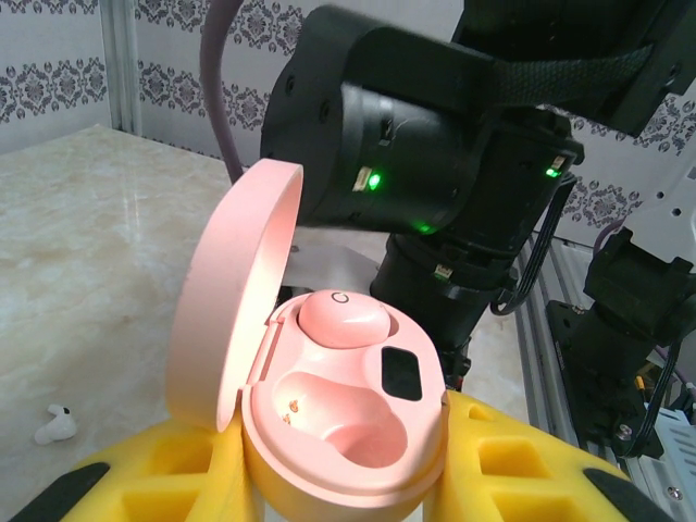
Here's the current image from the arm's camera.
1. After img = np.fliplr(img), which side of the lid is the pink earbud seen at (339, 320) on, left or right?
(1) left
(2) right
(1) left
2. If I want to set a napkin beside the pink earbud seen at (339, 320) on the side facing the lid, which side of the pink earbud seen at (339, 320) is that in the image, right or left?
(1) right
(2) left
(2) left
